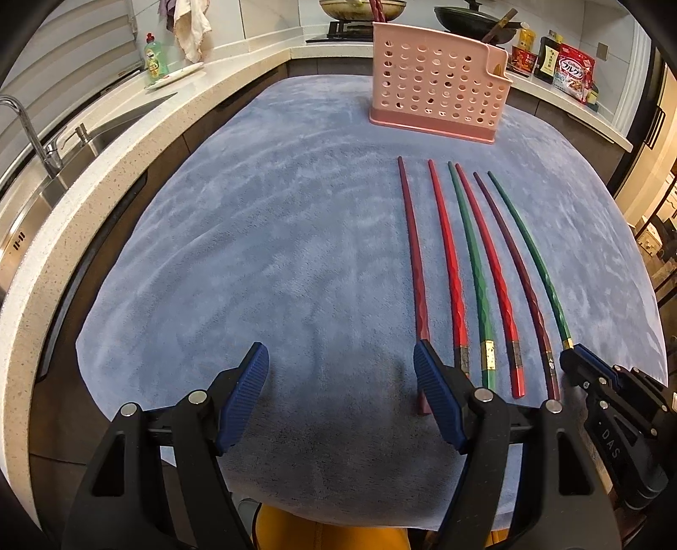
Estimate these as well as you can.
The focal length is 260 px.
The photo places the spot at 403,437 at a depth of 12 centimeters.
Between the spot at 469,342 and the spot at 123,213, the one more in the foreground is the spot at 469,342.
As the crow flies, the spot at 414,452 to the spot at 469,342 is 8 centimeters.
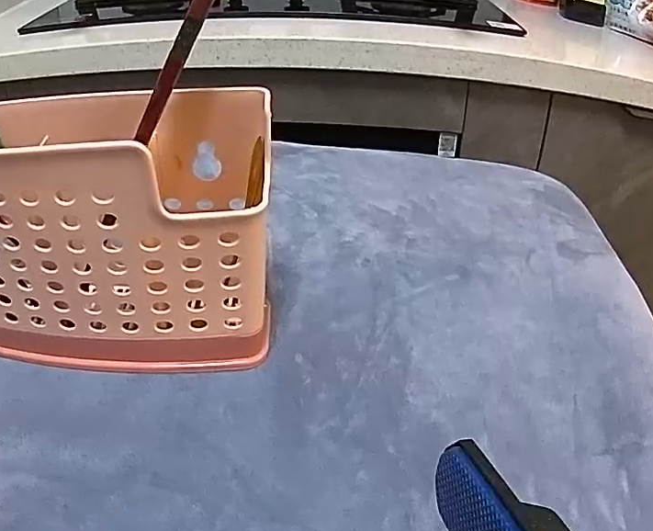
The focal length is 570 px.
The photo places the spot at 256,44 at a depth of 67 centimeters.
Between the spot at 144,131 and the spot at 277,216, the one more in the foreground is the spot at 144,131.
As the crow flies, the spot at 8,79 to the spot at 377,19 is 52 centimeters.
